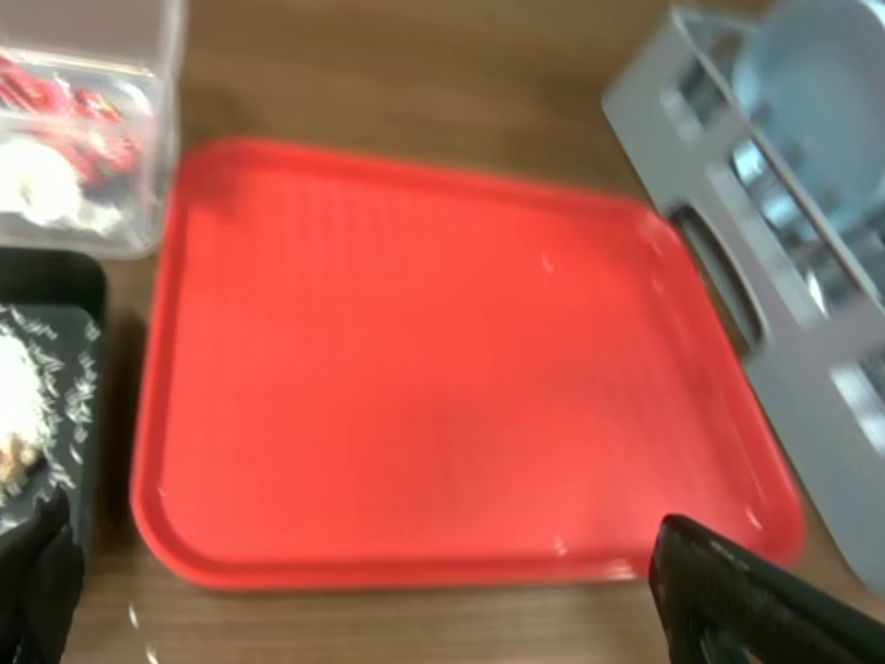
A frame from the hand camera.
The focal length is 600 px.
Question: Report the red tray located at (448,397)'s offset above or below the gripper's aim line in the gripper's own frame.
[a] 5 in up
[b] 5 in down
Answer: [b]

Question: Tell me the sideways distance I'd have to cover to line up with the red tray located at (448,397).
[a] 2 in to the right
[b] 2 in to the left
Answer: [a]

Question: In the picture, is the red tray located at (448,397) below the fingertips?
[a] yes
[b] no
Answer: [b]

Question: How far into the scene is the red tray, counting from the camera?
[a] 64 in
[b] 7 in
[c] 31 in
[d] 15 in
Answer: [d]

